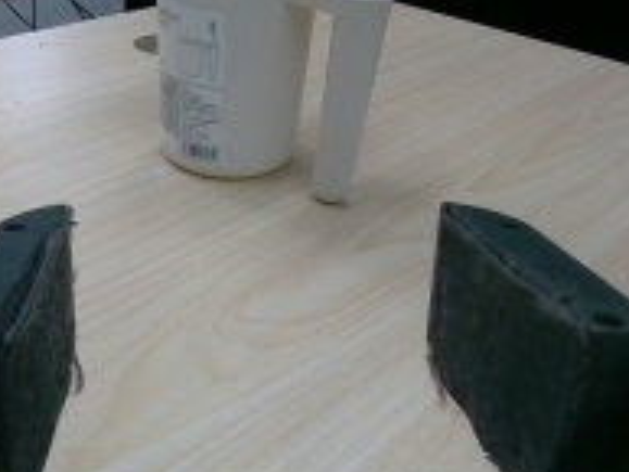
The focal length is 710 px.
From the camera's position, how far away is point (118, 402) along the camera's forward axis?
0.712 feet

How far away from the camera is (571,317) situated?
76mm

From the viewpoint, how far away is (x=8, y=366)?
68mm

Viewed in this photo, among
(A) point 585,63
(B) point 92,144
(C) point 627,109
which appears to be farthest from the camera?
(A) point 585,63

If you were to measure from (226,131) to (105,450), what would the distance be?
0.169 metres

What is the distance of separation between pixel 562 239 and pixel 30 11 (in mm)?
1556

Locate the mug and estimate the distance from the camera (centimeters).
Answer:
[226,60], 30.6 centimeters

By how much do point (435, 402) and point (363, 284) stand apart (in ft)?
0.207

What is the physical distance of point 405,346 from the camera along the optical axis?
26.1cm

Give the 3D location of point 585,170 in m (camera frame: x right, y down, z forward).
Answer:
(0.141, -0.035, 0.404)

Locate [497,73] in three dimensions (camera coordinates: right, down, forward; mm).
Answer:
(127, -116, 525)

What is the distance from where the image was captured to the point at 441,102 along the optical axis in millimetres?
465

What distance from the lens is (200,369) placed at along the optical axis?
0.235 metres

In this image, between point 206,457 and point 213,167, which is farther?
point 213,167

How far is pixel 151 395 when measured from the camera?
222 mm

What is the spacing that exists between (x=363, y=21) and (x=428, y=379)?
14.0cm

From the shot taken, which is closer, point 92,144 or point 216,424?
point 216,424

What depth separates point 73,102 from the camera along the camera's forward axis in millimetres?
403
